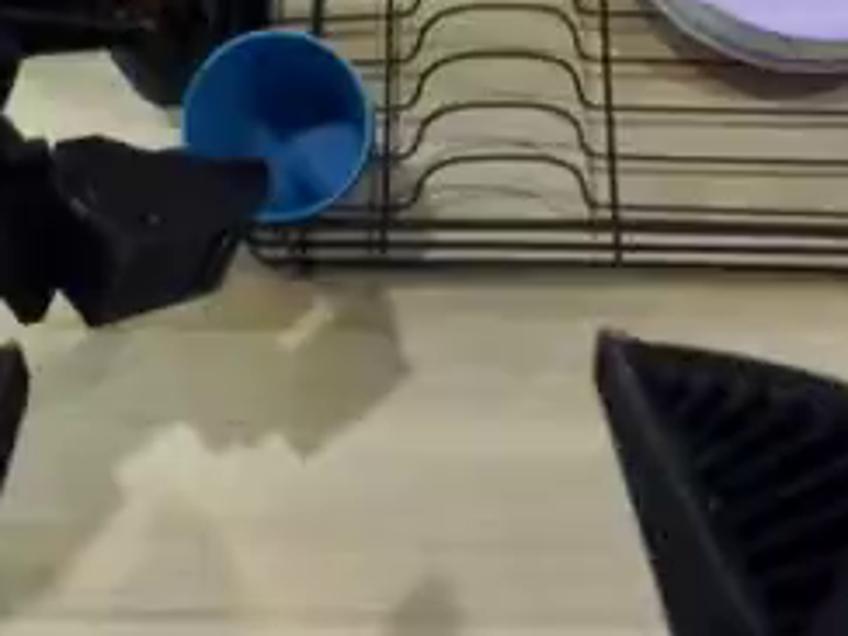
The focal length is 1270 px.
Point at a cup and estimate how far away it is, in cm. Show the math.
Pixel: (279, 119)
Endpoints: (214, 49), (350, 193)
Size in pixels = sqrt((350 - 214)^2 + (193 - 49)^2) = 198 px
Physical size ≈ 8.5 cm
Depth = focal length * physical size / size in pixels = 1270 * 8.5 / 198 = 54.5 cm
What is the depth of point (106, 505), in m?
0.59
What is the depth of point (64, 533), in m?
0.58
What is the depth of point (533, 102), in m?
0.64
